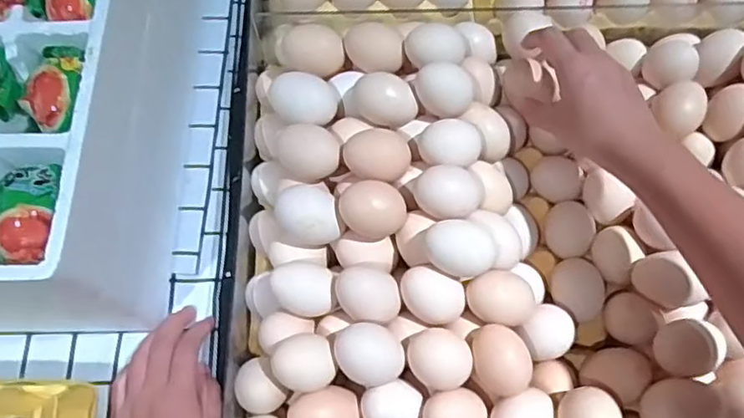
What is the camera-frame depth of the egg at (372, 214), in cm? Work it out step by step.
Opposite edges: (337, 208), (407, 208)
Real size across the line of sight ≈ 5.3 cm
Size in the image = 407 - 337 = 70 px
Focal length ≈ 610 px
Depth = focal length × real size / size in the image = 610 × 5.3 / 70 = 46.2 cm
